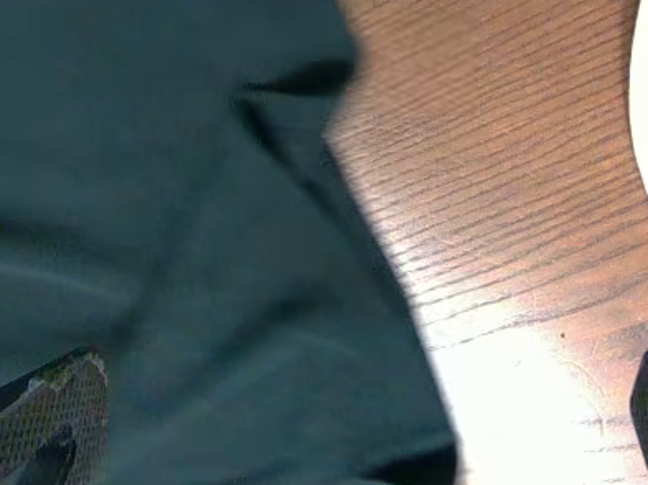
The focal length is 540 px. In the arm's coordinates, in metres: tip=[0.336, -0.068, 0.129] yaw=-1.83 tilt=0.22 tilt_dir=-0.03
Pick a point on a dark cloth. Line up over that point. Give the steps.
Dark cloth: pixel (99, 50)
Spot straight below the gripper: (386, 209)
Gap right in the image ≈ -0.120 m
Gap up in the image ≈ 0.066 m
Image right, in the arm's axes = (cos(yaw), sin(yaw)) = (cos(-1.83), sin(-1.83)) = (-0.256, -0.967)
Image up, in the arm's axes = (-sin(yaw), cos(yaw)) = (0.967, -0.256)
Move = gap right × image right + gap up × image up = -0.120 × (-0.256, -0.967) + 0.066 × (0.967, -0.256) = (0.095, 0.099) m
Target = tip + move = (0.336, -0.068) + (0.095, 0.099) = (0.431, 0.031) m
Length of the move = √(0.095² + 0.099²) = 0.137 m
Lined up before moving (within 0.02 m)? 0.137 ≥ 0.02, so no
